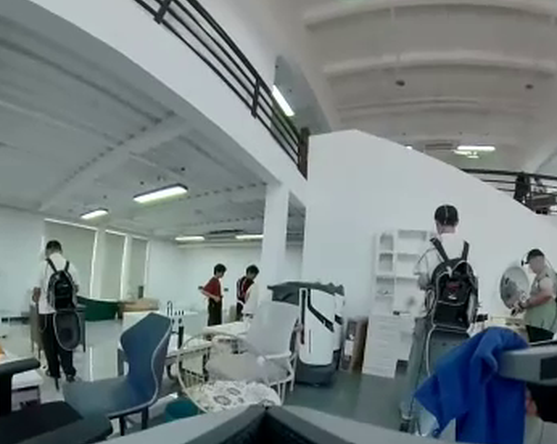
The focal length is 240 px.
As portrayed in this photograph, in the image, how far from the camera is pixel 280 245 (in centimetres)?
311.8

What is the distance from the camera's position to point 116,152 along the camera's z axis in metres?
2.691

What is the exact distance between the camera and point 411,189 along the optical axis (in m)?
3.453

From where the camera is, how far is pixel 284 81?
5.582 metres

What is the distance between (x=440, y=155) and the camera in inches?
293.01

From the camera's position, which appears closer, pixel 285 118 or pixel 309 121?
pixel 285 118

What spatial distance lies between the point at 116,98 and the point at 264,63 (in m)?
2.446

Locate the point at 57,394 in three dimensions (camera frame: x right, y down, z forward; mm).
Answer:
(-2273, 1603, 1466)

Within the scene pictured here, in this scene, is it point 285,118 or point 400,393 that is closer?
point 400,393

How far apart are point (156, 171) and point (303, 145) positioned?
98.08 inches

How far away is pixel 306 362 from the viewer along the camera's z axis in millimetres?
2079

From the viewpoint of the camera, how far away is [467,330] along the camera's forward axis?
4.218 feet

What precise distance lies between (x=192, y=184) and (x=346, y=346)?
132.71 inches

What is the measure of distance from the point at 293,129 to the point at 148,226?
3623 mm

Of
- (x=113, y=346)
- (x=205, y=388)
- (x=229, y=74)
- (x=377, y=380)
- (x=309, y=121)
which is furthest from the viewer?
(x=309, y=121)

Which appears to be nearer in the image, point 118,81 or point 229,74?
point 118,81

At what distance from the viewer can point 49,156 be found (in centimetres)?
264.1

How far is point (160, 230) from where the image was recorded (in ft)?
17.128

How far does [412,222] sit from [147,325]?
3426mm

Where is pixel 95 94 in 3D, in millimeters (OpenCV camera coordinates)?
(-1544, -1233, 1818)

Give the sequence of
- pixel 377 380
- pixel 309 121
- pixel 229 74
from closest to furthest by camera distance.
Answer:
pixel 377 380 < pixel 229 74 < pixel 309 121

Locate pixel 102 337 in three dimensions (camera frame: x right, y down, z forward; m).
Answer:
(-3.349, 2.001, 3.545)

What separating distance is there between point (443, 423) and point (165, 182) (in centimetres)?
424.3
